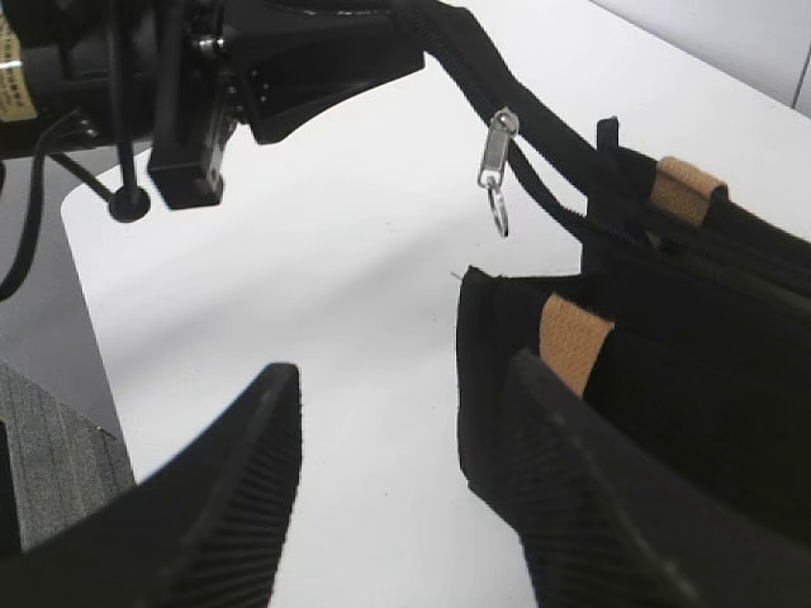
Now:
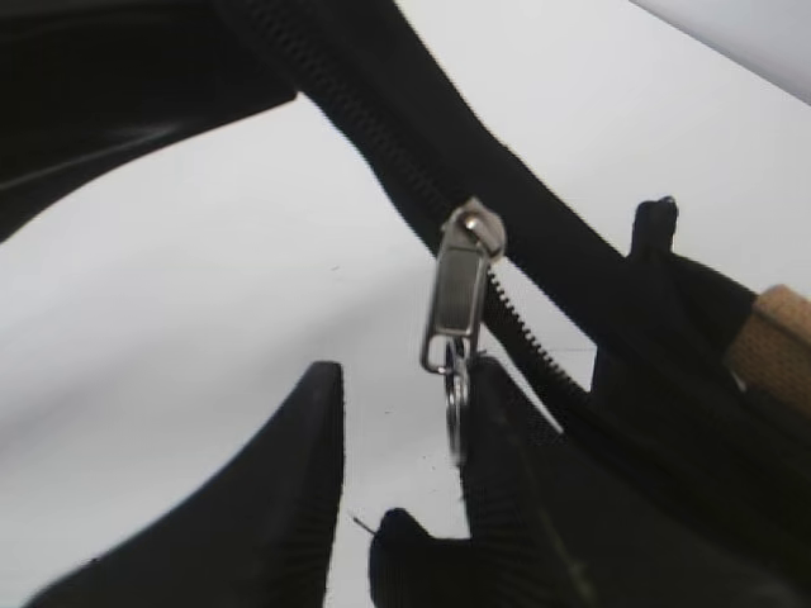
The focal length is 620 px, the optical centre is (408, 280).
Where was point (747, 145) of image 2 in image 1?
[696, 118]
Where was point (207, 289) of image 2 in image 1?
[293, 243]
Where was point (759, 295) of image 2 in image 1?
[658, 161]
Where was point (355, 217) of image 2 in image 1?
[402, 186]
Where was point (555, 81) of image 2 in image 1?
[551, 80]
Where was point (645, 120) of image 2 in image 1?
[621, 105]
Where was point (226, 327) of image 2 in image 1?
[311, 268]
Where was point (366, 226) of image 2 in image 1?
[412, 191]
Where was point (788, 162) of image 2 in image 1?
[727, 129]
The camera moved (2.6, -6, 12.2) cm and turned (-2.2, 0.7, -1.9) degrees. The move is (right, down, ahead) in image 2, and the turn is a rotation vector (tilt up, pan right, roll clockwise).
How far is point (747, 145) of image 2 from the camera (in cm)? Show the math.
In image 1: (696, 118)
Lens distortion: small
Without the rotation = (696, 118) rotated by (2.2, -0.7, 1.9) degrees = (695, 103)
Disparity in x = 695 - 747 = -52 px
Pixels from centre = 695 - 408 = 287 px
Depth = (focal length · move right - pixels from centre · move ahead) / disparity = (620 · 2.6 - 287 · 12.2) / (-52) = (1612 - 3501.4) / (-52) = -1889.4 / (-52) = 36.3 cm
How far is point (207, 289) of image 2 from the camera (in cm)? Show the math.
In image 1: (293, 243)
Lens distortion: small
Without the rotation = (293, 243) rotated by (2.2, -0.7, 1.9) degrees = (286, 215)
Disparity in x = 286 - 207 = 79 px
Pixels from centre = 286 - 408 = -122 px
Depth = (focal length · move right - pixels from centre · move ahead) / disparity = (620 · 2.6 - (-122) · 12.2) / 79 = (1612 - (-1488.4)) / 79 = 3100.4 / 79 = 39.2 cm
